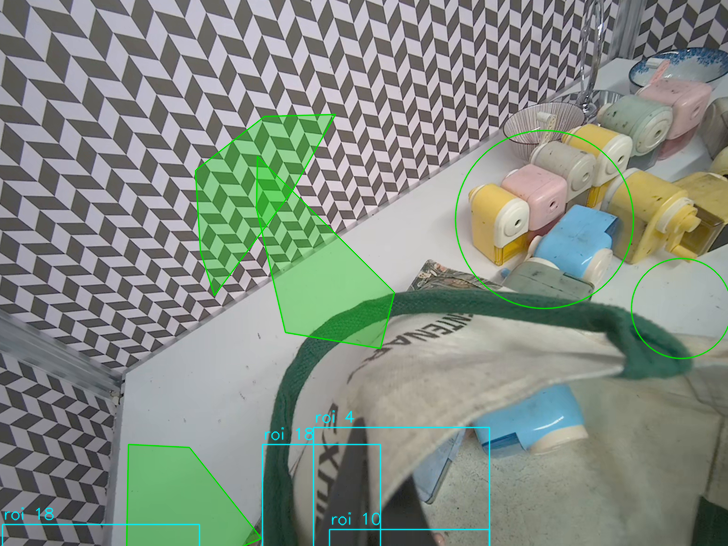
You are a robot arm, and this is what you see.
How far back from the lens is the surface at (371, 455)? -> 0.076 m
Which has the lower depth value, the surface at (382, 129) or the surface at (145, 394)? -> the surface at (145, 394)
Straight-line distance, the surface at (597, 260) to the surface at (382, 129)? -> 0.392 m
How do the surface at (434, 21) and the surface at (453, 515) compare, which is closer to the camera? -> the surface at (453, 515)
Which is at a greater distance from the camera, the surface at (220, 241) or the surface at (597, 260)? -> the surface at (220, 241)
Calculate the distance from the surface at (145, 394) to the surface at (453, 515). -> 0.474 m
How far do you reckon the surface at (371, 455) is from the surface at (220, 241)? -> 0.539 m
